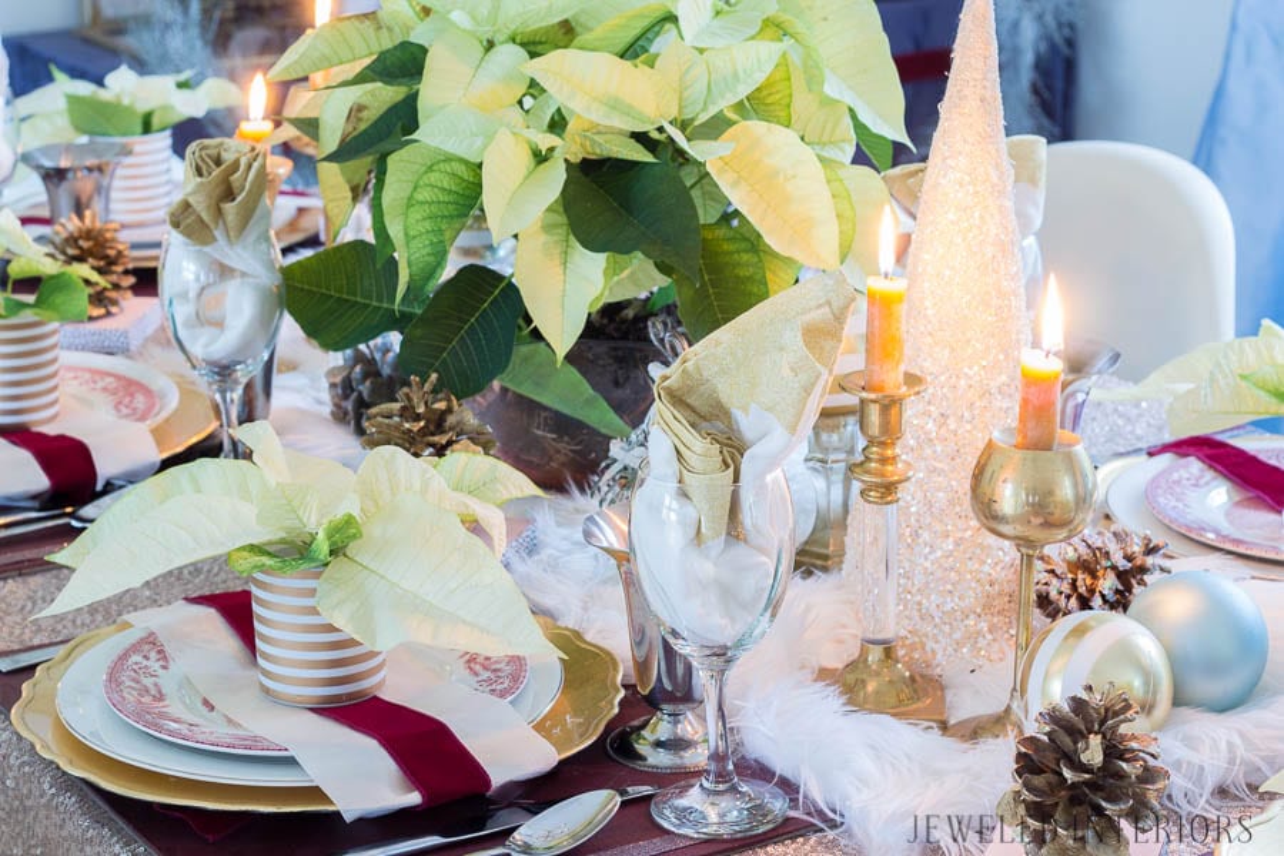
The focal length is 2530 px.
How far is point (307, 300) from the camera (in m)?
1.769
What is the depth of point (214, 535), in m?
1.348
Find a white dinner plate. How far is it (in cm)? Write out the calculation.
Location: (197, 761)
Edge pixels: (69, 726), (557, 696)
Size in the image = sqrt((557 - 69)^2 + (726 - 696)^2) = 489 px
Actual size ≈ 26.4 cm
Depth = focal length * actual size / size in the image = 2530 * 26.4 / 489 = 136.6 cm
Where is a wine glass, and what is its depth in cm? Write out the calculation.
Location: (715, 621)
Edge pixels: (709, 487), (721, 835)
Size in the image = sqrt((721 - 709)^2 + (835 - 487)^2) = 348 px
Actual size ≈ 17.6 cm
Depth = focal length * actual size / size in the image = 2530 * 17.6 / 348 = 128.0 cm
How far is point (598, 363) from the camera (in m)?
1.742
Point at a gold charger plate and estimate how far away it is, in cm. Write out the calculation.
Location: (147, 785)
Edge pixels: (36, 751), (618, 704)
Size in the image = sqrt((618 - 36)^2 + (751 - 704)^2) = 584 px
Actual size ≈ 32.3 cm
Depth = focal length * actual size / size in the image = 2530 * 32.3 / 584 = 139.9 cm
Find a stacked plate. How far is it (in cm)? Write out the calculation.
Location: (216, 744)
Edge pixels: (62, 718), (558, 692)
Size in the image = sqrt((558 - 62)^2 + (718 - 692)^2) = 497 px
Actual size ≈ 27.2 cm
Depth = focal length * actual size / size in the image = 2530 * 27.2 / 497 = 138.5 cm
